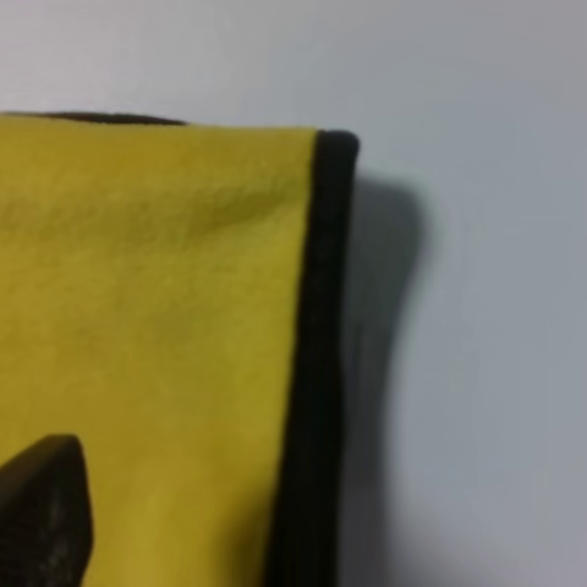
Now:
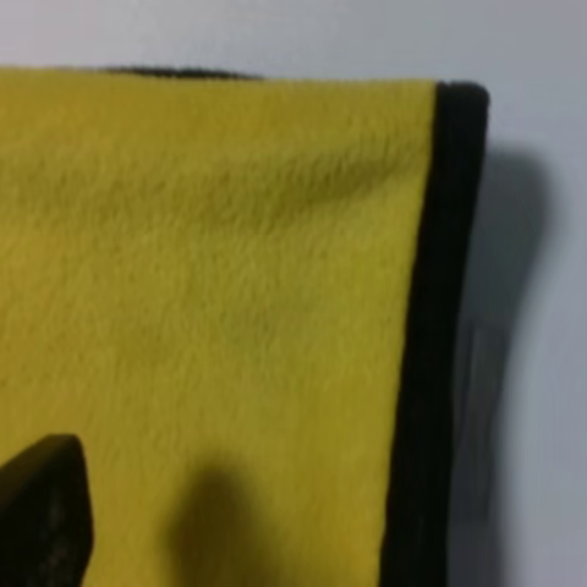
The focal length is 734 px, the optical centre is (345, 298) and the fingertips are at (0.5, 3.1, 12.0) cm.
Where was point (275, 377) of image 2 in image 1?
[191, 369]
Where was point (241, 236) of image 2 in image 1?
[160, 253]
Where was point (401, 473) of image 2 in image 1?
[295, 445]
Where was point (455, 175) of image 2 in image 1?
[330, 205]
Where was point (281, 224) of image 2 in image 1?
[193, 243]
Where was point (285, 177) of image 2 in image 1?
[194, 205]
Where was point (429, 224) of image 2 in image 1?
[313, 244]
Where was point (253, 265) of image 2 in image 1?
[171, 277]
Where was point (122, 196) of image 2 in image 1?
[60, 220]
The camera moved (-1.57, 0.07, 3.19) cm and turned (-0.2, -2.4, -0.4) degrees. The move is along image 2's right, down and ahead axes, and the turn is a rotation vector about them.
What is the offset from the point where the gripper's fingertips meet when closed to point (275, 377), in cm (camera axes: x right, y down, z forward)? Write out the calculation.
Same point in image 1: (191, 369)
Lens distortion: small
With the camera's turn undone = (191, 369) rotated by (0.2, 2.4, 0.4) degrees = (222, 365)
Disparity in x = 222 - 275 = -53 px
Pixels from centre = 222 - 345 = -123 px
Depth = (focal length · move right - pixels from centre · move ahead) / disparity = (734 · (-1.57) - (-123) · 3.19) / (-53) = (-1152.38 - (-392.37)) / (-53) = -760.01 / (-53) = 14.3 cm
Right of the camera = (x - centre x) · depth / focal length = (275 - 345) · 14.3 / 734 = -1.4 cm
Down from the camera = (y - centre y) · depth / focal length = (377 - 298) · 14.3 / 734 = 1.5 cm
From the fingertips = (right, down, depth) - fingertips = (-1.4, 1.5, 14.3) - (0.5, 3.1, 12.0) = (-1.9, -1.6, 2.3) cm
Would the fingertips close on that exact spot? no
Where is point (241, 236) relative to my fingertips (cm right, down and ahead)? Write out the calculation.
Same point in image 1: (160, 253)
Lens distortion: small
With the camera's turn undone = (160, 253) rotated by (0.2, 2.4, 0.4) degrees = (193, 250)
Disparity in x = 193 - 241 = -48 px
Pixels from centre = 193 - 345 = -152 px
Depth = (focal length · move right - pixels from centre · move ahead) / disparity = (734 · (-1.57) - (-152) · 3.19) / (-48) = (-1152.38 - (-484.88)) / (-48) = -667.5 / (-48) = 13.9 cm
Right of the camera = (x - centre x) · depth / focal length = (241 - 345) · 13.9 / 734 = -2.0 cm
Down from the camera = (y - centre y) · depth / focal length = (236 - 298) · 13.9 / 734 = -1.2 cm
From the fingertips = (right, down, depth) - fingertips = (-2.0, -1.2, 13.9) - (0.5, 3.1, 12.0) = (-2.5, -4.3, 1.9) cm
Would the fingertips close on that exact spot? no
